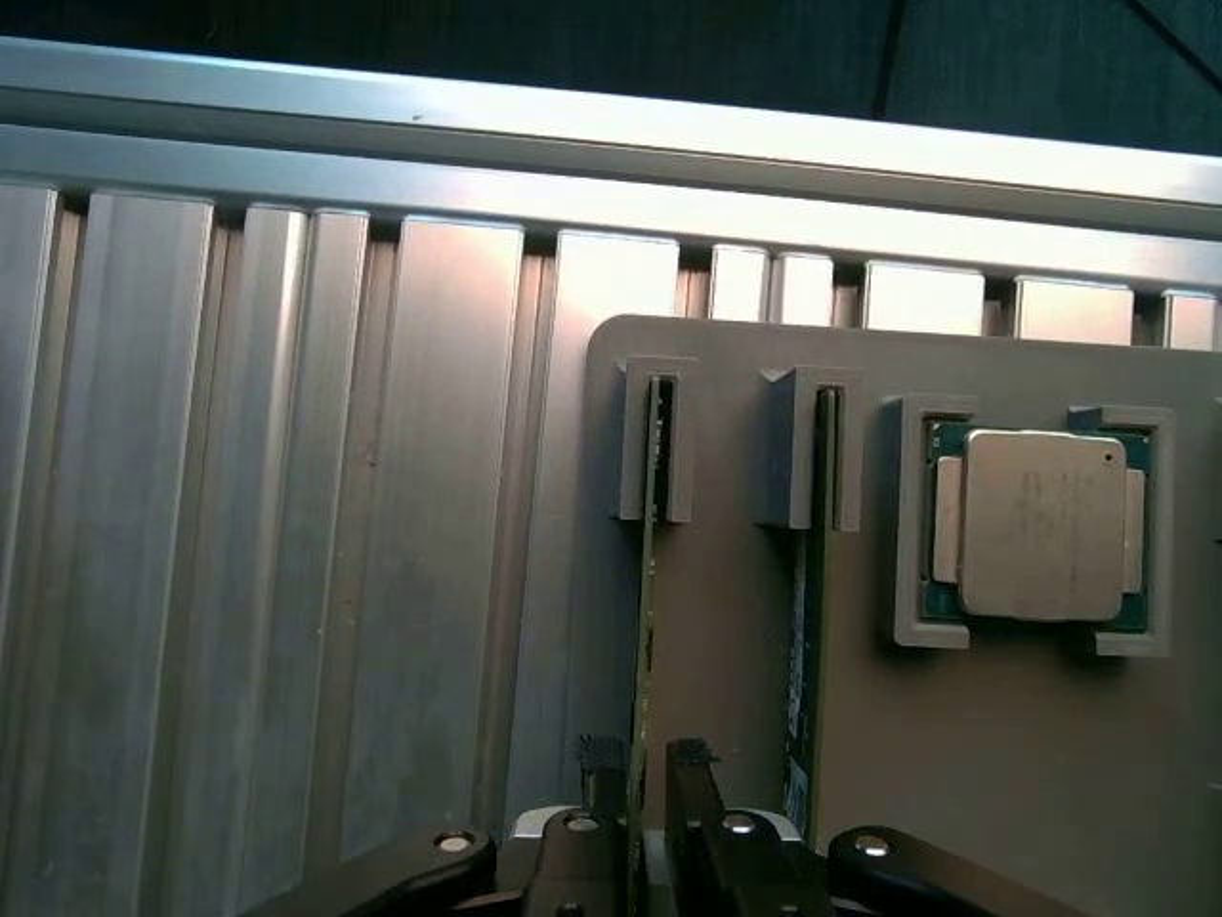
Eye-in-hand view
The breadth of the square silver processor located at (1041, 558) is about 0.04 m.
